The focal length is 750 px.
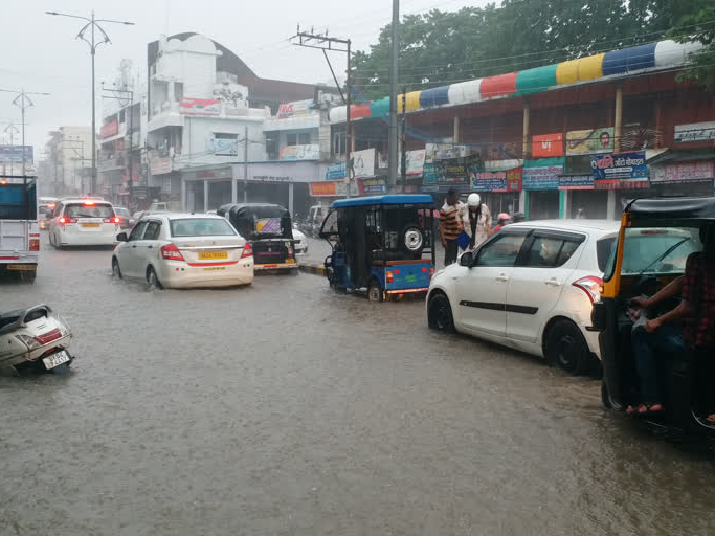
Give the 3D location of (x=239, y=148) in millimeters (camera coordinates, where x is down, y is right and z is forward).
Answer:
(-9856, -9722, 62014)

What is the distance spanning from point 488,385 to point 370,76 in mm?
42766

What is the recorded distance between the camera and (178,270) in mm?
13431

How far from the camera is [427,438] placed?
5309 millimetres

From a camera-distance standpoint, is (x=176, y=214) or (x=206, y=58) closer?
(x=176, y=214)

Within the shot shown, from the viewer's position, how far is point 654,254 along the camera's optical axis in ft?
20.7

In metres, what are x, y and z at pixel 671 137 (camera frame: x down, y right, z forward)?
(-4.61, 11.12, 26.59)

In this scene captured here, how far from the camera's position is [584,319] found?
7.05 meters

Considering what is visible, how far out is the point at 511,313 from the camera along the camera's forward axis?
8.11 metres

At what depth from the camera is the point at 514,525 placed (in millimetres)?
3859

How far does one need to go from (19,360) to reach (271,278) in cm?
994

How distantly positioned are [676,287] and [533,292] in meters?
2.38

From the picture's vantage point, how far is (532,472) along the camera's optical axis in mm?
4640

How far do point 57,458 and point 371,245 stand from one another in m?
8.66

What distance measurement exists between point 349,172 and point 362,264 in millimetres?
23154

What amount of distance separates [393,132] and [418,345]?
501 inches

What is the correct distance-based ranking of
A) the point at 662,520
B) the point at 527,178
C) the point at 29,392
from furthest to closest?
the point at 527,178 → the point at 29,392 → the point at 662,520

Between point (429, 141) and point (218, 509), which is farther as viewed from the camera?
point (429, 141)

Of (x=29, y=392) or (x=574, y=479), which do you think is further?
(x=29, y=392)

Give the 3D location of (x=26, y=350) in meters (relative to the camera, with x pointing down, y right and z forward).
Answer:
(0.76, -3.05, 6.98)

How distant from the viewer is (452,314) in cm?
935

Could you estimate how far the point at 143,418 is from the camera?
581cm

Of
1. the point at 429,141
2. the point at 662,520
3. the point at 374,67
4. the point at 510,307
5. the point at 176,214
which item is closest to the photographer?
the point at 662,520
